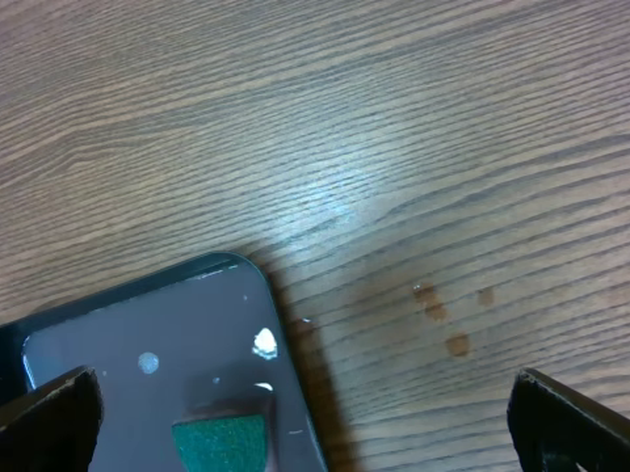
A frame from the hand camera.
the surface at x=555, y=53 distance from lens (millimetres):
239
the surface at x=323, y=273 depth (from camera) (millimetres):
252
direct distance the surface at x=131, y=122–the surface at x=559, y=116 (millimetres):
252
the surface at x=175, y=190 camera depth (millimetres):
260
the surface at x=559, y=116 depth (from camera) (millimetres):
239
measured depth of the surface at x=131, y=122 (millimetres):
263
